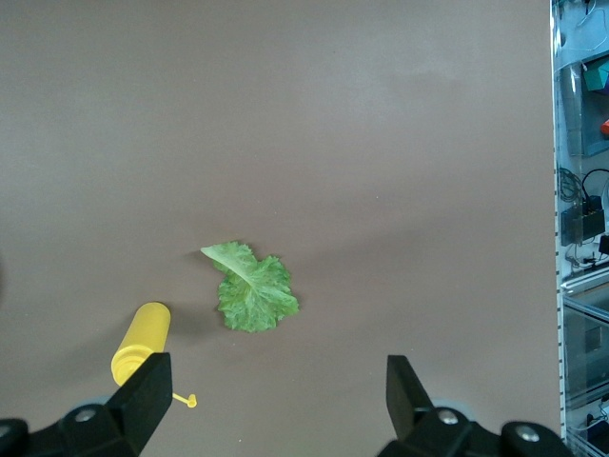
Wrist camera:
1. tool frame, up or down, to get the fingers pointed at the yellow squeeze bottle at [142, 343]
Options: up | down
down
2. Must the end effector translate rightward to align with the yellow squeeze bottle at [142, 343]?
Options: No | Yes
No
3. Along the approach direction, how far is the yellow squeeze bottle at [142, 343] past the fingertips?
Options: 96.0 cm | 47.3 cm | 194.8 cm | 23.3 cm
23.3 cm
